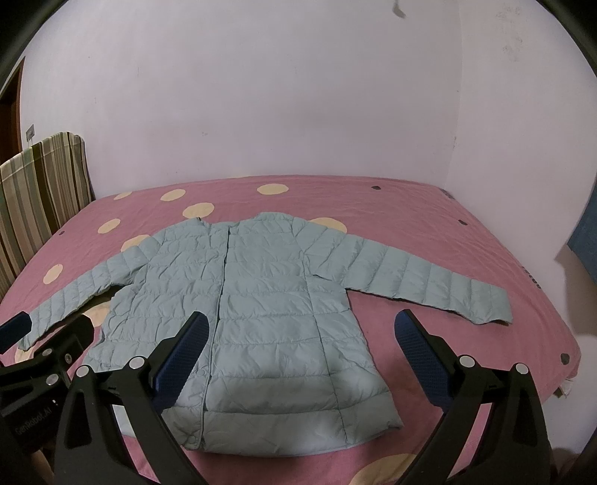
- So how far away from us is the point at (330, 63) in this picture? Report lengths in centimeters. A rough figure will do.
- Estimated at 63 cm.
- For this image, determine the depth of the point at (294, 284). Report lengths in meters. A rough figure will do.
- 0.41 m.
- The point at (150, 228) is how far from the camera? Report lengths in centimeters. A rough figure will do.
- About 59 cm.
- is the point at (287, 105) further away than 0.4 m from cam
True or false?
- true
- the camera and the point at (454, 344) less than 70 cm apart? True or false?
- true
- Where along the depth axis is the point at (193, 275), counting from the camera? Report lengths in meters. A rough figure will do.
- About 0.41 m from the camera.
